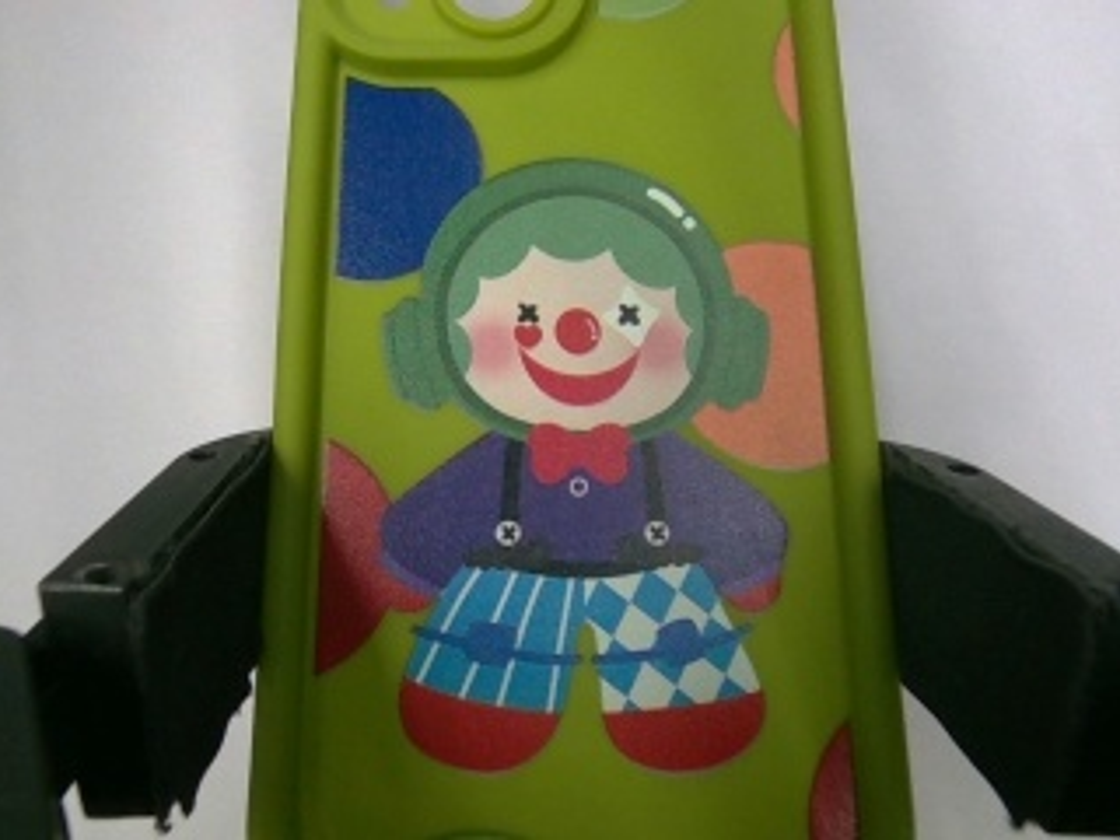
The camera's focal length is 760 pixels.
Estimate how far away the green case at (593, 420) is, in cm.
8.1
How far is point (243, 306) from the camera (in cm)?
16.7
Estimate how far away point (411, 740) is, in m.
0.076
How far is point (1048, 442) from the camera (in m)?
0.159
